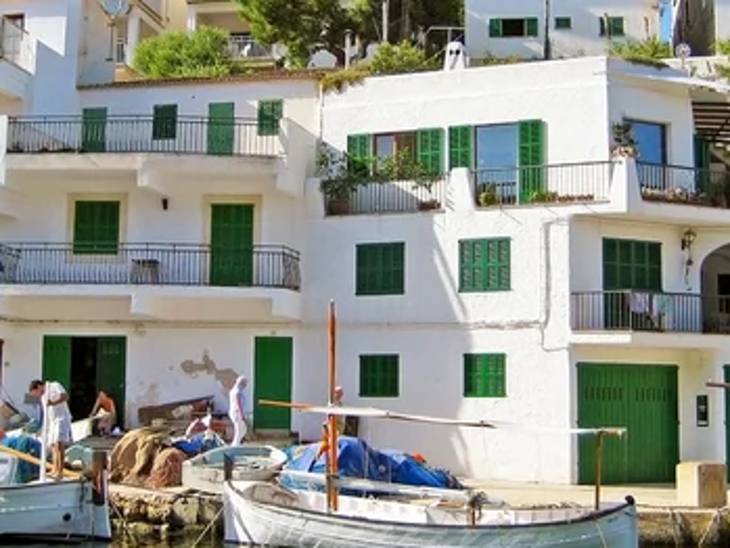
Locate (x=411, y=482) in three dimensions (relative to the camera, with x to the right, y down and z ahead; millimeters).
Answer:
(846, 3810, 22678)

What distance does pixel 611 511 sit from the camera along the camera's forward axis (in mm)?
20015

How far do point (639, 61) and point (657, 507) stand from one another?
436 inches

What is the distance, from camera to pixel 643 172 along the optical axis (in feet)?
90.7

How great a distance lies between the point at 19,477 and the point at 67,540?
1.72 metres

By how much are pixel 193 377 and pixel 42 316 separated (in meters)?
3.99

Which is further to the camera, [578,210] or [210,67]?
[210,67]

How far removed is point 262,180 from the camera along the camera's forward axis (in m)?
29.6

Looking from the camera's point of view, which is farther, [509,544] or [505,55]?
[505,55]

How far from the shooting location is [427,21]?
45.0 m

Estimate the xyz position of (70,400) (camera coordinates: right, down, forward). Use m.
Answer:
(-7.18, 3.07, 30.02)

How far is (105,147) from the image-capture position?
1232 inches

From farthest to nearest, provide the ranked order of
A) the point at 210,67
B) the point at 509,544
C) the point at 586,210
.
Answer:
the point at 210,67 → the point at 586,210 → the point at 509,544

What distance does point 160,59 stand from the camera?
3917 cm

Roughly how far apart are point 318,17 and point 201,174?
13.5 metres

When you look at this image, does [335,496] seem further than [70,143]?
No

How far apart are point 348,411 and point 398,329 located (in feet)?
25.1

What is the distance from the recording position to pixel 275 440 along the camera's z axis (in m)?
28.5

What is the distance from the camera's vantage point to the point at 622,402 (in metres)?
27.2

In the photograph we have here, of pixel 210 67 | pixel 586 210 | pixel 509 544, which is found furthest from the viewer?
pixel 210 67

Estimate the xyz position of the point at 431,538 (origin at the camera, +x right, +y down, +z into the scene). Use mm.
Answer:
(1107, 4362, 20470)

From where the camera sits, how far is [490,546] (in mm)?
20346

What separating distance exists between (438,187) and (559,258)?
11.7 ft
